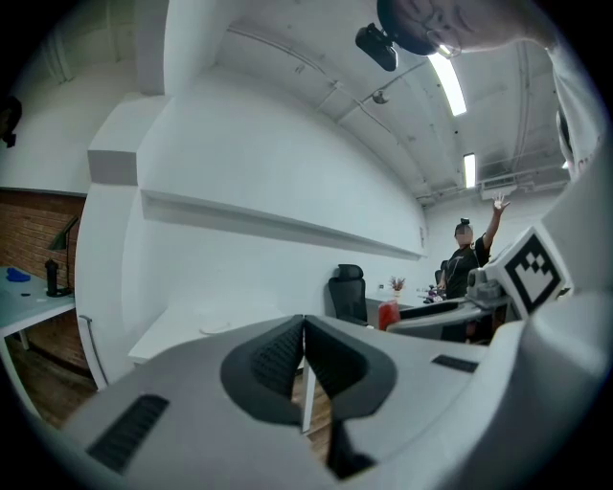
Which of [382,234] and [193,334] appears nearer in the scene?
[193,334]

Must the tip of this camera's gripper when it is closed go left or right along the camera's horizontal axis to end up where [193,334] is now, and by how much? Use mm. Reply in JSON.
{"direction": "left", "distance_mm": 535}

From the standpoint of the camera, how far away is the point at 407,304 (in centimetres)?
129.2

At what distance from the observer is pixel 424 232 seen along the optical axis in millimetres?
3524

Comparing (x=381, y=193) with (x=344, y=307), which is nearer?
(x=344, y=307)

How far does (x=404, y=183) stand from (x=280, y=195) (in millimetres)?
3338

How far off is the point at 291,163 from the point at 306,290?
1.152 m

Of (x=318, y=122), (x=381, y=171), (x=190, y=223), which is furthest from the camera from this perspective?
(x=381, y=171)

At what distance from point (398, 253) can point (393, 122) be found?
2.318 m

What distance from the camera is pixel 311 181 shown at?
1.266 m

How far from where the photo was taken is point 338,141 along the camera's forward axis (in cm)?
162.2

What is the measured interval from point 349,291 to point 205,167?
64.09 inches

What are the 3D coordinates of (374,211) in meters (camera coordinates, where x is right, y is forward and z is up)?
(0.942, 1.858, 0.471)

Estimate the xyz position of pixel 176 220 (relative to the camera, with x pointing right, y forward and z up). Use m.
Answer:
(-0.874, 0.774, 0.165)

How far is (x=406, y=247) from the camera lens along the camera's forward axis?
7.992ft

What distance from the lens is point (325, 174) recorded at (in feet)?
4.538

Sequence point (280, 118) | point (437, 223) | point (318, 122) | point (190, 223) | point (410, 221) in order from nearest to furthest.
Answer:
point (190, 223)
point (280, 118)
point (318, 122)
point (410, 221)
point (437, 223)

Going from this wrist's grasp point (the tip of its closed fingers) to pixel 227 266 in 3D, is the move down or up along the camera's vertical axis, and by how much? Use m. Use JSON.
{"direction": "down", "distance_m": 0.099}

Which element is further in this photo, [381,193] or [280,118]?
[381,193]

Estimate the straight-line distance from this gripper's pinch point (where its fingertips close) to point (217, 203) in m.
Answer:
0.982

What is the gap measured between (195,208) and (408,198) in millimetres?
3892

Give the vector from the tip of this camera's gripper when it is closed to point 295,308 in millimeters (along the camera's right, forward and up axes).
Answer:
(-106, 1090, -504)

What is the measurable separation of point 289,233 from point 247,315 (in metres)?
0.735

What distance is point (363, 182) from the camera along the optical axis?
178.9cm

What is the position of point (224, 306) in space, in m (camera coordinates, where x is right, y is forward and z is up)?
(-0.578, 0.895, -0.437)

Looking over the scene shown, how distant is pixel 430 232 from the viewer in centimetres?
364.2

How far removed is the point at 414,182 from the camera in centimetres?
281.9
